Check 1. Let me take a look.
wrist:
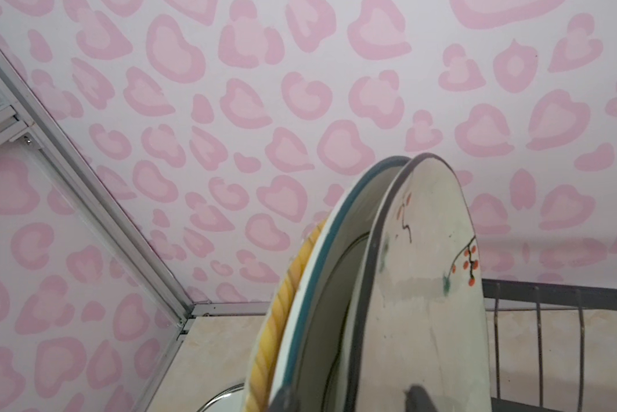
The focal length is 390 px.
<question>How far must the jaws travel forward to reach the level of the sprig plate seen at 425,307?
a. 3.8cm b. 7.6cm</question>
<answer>b</answer>
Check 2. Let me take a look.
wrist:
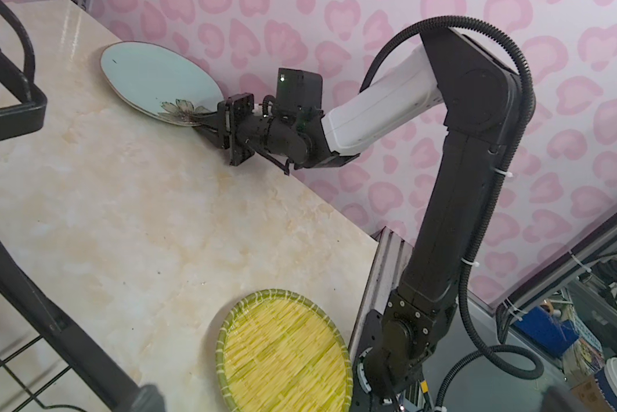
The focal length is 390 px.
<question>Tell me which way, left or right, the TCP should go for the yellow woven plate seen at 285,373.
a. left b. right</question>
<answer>a</answer>
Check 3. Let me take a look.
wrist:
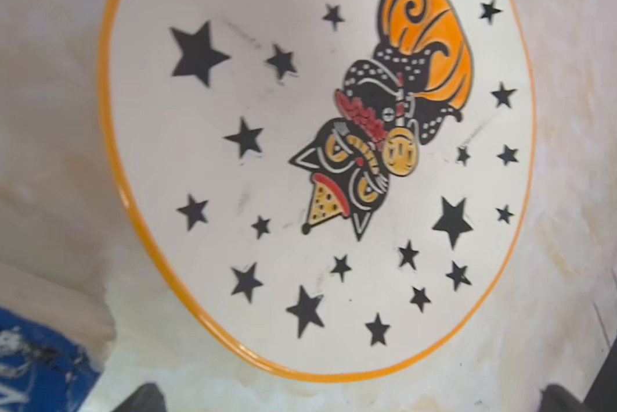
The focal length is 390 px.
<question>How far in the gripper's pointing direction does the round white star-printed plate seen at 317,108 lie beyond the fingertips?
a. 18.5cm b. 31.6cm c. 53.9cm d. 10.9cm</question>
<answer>d</answer>
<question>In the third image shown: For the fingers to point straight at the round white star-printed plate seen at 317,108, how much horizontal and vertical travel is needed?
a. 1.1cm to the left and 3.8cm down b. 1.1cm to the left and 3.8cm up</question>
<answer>b</answer>
